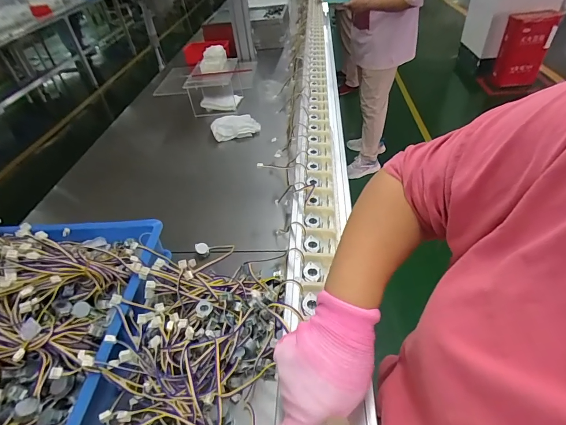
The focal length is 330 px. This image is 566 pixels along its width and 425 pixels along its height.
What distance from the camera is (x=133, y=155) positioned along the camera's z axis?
1.67 m

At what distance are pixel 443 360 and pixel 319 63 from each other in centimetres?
99.7

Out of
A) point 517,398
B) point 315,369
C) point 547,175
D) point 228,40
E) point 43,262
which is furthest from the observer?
point 228,40

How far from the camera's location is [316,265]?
0.47 m

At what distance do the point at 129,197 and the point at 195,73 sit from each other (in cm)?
101.1

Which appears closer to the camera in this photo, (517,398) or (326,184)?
(517,398)

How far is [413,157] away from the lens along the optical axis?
0.34m

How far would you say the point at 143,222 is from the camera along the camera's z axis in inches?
25.18

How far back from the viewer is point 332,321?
0.927ft

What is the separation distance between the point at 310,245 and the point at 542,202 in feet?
1.05

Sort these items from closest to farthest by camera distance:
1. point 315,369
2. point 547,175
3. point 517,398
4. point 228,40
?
point 517,398, point 547,175, point 315,369, point 228,40

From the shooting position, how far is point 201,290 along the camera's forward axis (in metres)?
0.53

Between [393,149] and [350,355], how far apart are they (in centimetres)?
241.0

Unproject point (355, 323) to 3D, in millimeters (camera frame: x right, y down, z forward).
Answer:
(61, 92, 278)

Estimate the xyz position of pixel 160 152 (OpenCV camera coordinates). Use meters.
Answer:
(-0.621, -0.307, 1.693)

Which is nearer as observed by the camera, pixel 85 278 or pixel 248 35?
pixel 85 278

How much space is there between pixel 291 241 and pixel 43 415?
405 millimetres

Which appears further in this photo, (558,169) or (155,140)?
(155,140)

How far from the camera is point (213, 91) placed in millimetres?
1226

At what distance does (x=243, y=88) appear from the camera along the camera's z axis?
51.80 inches

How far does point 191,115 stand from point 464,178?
1.41 m

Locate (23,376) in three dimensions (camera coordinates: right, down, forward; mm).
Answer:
(-340, 215, 437)

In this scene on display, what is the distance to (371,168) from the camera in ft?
7.03
